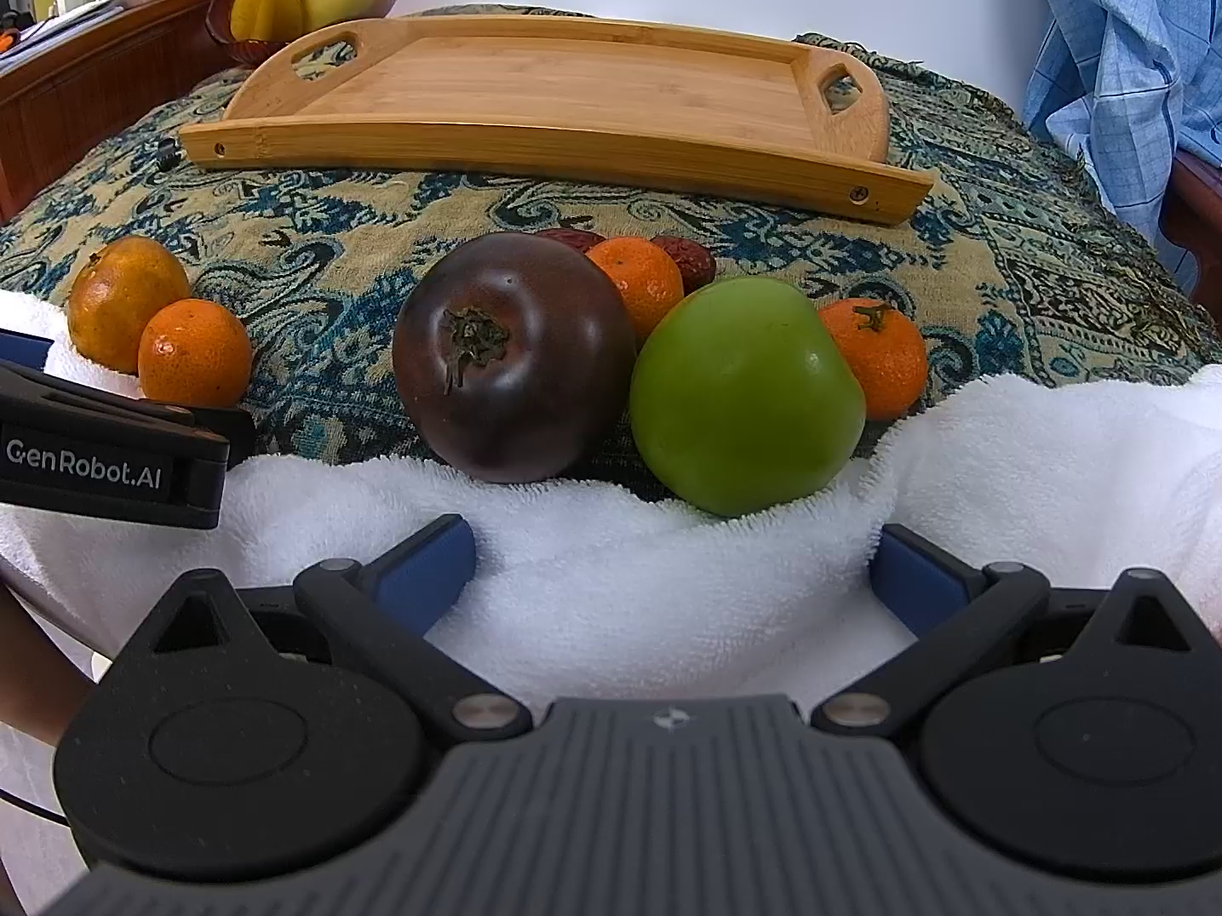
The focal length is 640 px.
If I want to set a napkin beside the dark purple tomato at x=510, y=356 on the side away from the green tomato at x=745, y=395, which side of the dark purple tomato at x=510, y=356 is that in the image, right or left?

left

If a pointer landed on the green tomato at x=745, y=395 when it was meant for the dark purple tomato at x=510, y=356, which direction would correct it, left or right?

left

